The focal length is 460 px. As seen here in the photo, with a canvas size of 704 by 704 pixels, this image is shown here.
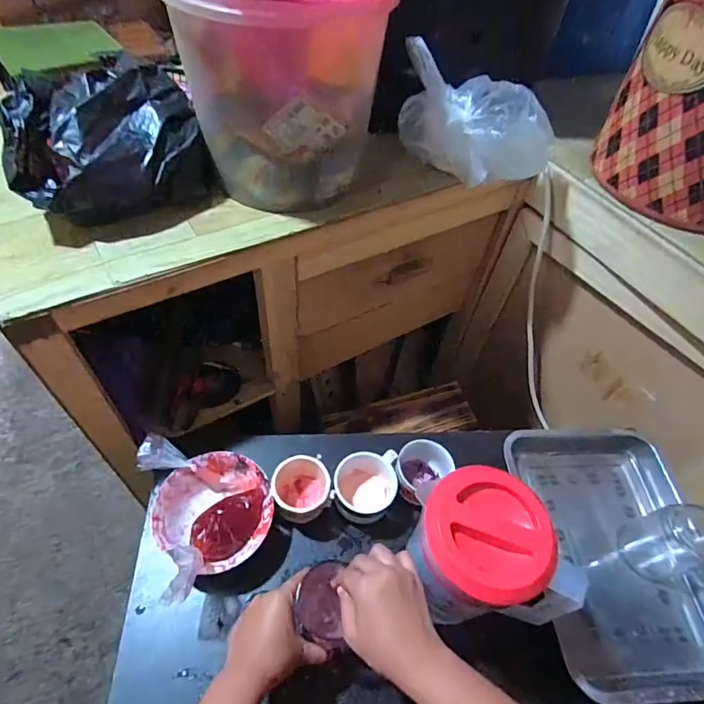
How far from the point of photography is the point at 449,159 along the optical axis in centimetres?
63.5

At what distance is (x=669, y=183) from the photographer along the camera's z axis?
2.035 feet

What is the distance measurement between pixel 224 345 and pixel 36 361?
1.054ft

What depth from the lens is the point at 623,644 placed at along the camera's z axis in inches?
23.41

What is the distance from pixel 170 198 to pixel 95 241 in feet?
0.338

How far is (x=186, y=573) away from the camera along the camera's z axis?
0.516m

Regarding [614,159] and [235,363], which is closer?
[614,159]

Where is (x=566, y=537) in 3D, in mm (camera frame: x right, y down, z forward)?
(321, 277, 682)

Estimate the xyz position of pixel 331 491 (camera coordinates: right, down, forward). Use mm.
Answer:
(-28, 189, 618)

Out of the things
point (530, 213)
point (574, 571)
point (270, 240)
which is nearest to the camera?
point (270, 240)

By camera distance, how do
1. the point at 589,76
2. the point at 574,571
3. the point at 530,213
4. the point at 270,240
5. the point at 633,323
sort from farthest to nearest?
1. the point at 589,76
2. the point at 530,213
3. the point at 633,323
4. the point at 574,571
5. the point at 270,240

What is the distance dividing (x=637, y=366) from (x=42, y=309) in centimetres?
85.4

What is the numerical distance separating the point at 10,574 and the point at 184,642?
1.084 m

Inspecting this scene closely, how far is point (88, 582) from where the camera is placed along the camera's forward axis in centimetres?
126.1

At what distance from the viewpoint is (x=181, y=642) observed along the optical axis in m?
0.562

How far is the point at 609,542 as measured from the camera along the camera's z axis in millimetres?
677

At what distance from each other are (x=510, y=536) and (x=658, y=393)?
0.486 metres

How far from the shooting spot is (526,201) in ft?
2.660

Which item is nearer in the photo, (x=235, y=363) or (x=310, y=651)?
(x=310, y=651)

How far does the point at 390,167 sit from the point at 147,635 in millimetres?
704

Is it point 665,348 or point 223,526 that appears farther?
point 665,348

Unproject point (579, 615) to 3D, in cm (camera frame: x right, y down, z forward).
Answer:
(31.0, 35.8, 61.9)

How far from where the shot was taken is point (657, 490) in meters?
0.722
